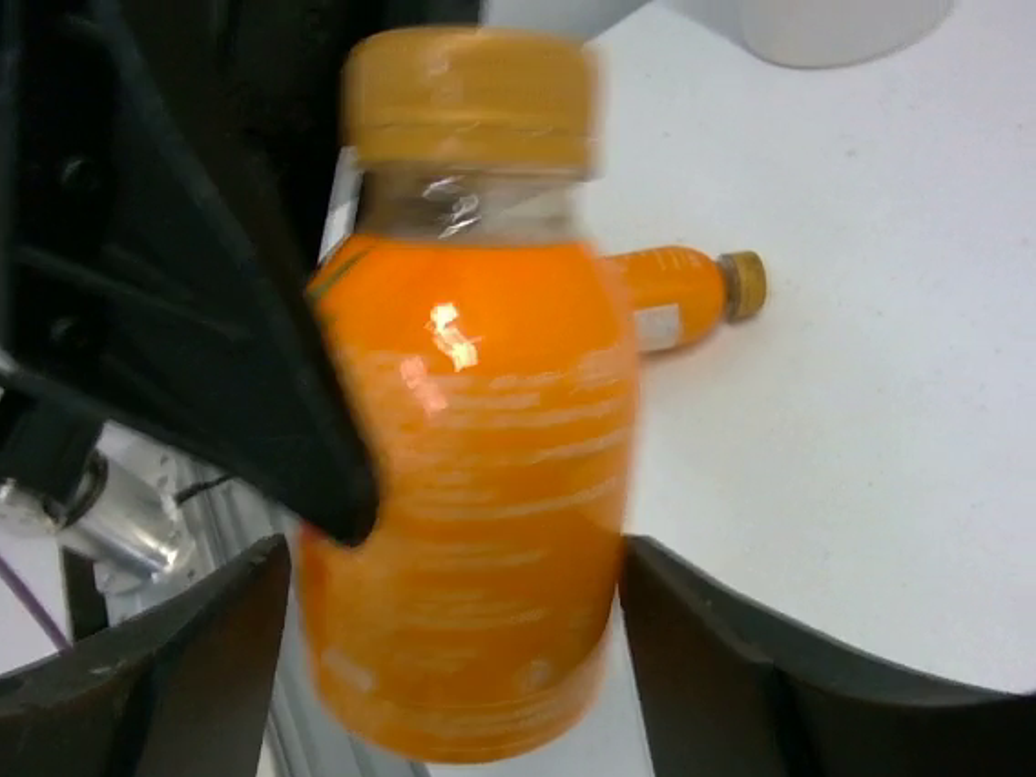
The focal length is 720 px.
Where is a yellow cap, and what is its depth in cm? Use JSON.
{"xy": [442, 95], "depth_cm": 11.2}
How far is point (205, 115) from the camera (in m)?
0.114
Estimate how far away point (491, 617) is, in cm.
12.6
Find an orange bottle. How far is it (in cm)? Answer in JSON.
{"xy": [478, 329], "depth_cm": 11.5}
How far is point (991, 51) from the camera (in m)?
0.515
